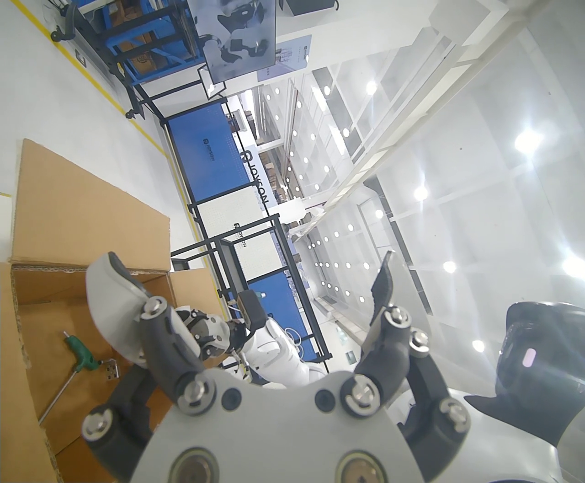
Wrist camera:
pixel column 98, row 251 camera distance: 0.27 m
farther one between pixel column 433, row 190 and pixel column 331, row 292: Pixel column 331, row 292
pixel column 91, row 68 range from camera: 1.81 m
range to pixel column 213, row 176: 3.37 m
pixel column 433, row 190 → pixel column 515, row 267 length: 2.22 m
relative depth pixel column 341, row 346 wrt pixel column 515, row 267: 2.25 m
